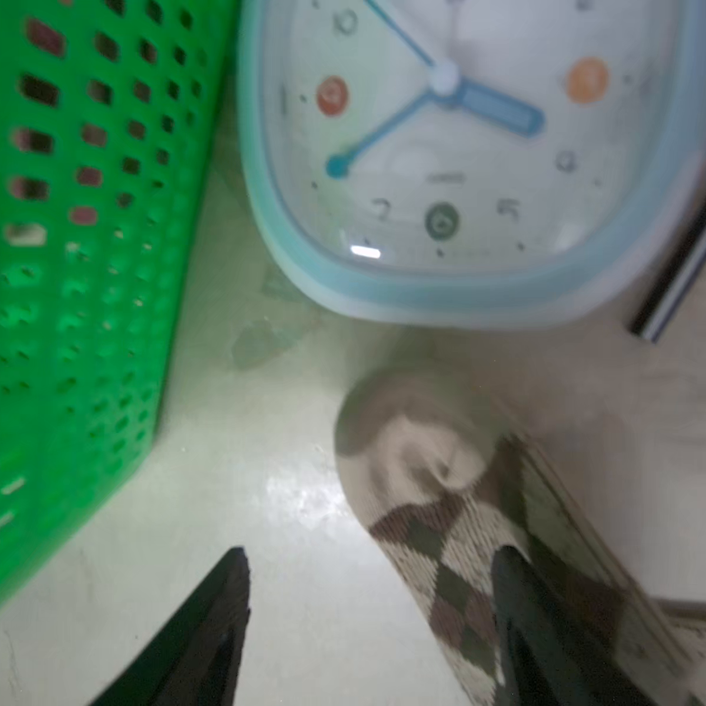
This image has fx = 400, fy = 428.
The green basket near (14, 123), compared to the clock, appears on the left side in the image.
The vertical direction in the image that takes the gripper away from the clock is down.
